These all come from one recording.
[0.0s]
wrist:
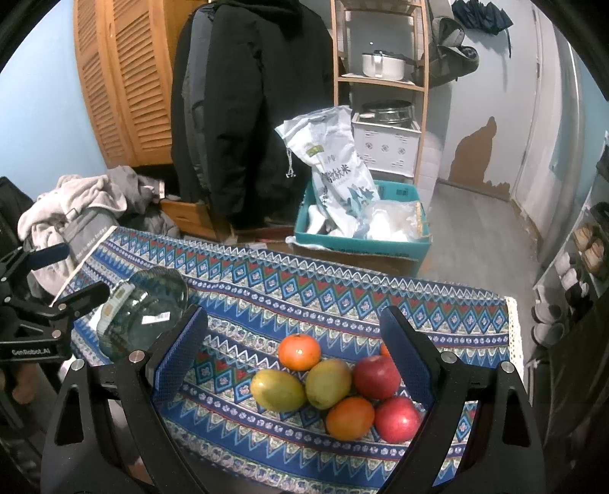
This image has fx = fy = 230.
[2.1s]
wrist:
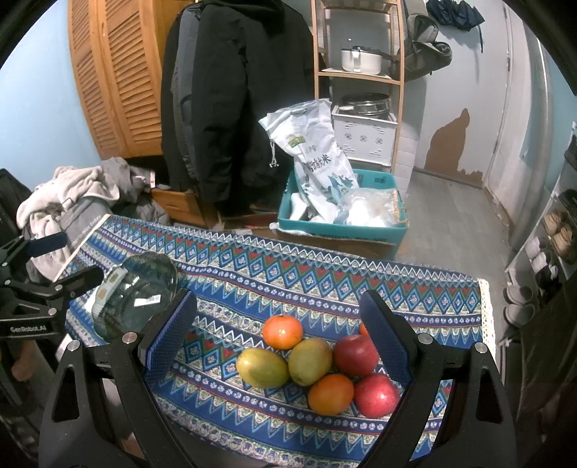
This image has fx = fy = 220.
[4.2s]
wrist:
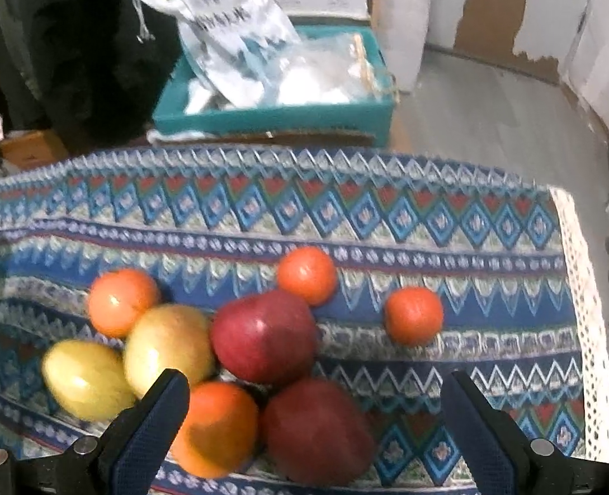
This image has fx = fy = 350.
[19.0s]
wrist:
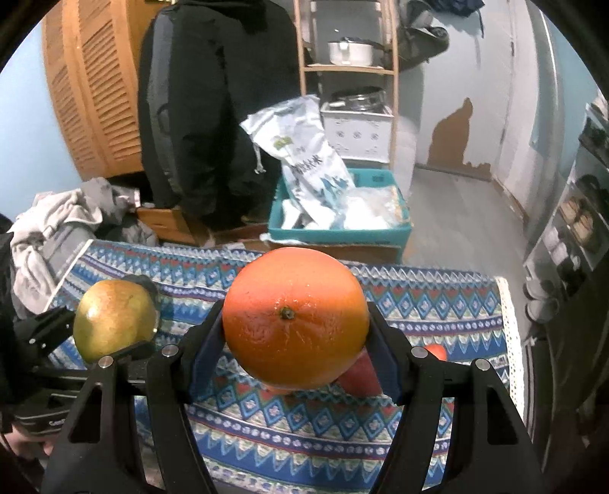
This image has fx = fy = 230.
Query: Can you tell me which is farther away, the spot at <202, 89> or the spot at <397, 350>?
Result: spot at <202, 89>
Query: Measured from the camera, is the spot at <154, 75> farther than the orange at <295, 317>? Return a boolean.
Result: True
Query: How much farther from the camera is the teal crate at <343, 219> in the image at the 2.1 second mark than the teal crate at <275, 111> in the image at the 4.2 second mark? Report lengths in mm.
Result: 139
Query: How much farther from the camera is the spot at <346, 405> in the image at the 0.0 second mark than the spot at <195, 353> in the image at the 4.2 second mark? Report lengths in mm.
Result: 32
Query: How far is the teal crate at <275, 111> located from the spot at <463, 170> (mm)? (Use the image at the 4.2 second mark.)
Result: 258
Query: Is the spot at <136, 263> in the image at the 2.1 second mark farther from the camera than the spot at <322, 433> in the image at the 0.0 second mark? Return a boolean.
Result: True
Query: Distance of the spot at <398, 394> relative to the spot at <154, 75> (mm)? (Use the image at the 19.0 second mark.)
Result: 781
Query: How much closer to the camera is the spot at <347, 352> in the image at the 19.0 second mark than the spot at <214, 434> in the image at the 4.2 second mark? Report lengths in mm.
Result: 91
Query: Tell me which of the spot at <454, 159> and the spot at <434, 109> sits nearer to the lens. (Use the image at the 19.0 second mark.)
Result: spot at <434, 109>
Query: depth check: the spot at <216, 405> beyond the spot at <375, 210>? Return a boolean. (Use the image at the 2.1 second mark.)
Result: False
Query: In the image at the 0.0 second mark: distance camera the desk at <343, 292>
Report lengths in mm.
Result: 417
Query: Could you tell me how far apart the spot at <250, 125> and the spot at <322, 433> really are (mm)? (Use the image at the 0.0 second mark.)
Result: 680
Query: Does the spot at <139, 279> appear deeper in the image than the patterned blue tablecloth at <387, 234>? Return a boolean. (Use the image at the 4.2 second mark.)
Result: False
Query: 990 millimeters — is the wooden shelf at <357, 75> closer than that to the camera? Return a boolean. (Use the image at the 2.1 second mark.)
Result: True
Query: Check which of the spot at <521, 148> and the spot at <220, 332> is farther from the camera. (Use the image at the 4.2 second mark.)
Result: spot at <521, 148>
